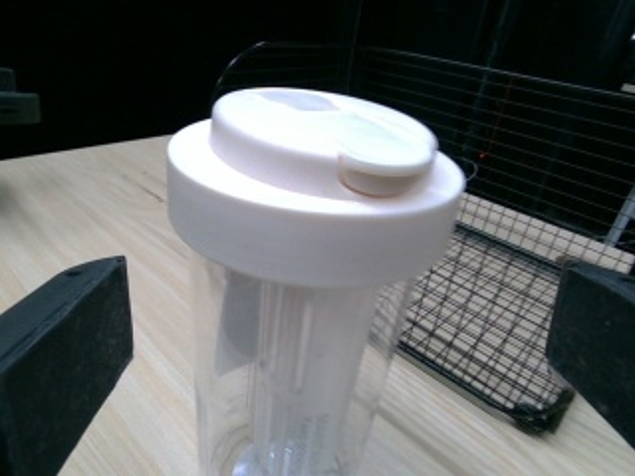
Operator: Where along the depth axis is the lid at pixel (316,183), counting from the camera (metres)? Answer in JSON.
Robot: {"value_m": 0.096}
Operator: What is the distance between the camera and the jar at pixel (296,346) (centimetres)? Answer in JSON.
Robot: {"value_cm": 11.5}
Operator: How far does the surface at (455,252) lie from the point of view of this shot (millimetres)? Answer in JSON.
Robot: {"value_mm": 431}
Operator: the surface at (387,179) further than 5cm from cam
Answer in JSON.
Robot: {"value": true}
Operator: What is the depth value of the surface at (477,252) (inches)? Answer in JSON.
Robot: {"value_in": 17.2}
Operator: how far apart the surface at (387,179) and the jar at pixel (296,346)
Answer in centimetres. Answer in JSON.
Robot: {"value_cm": 5.1}
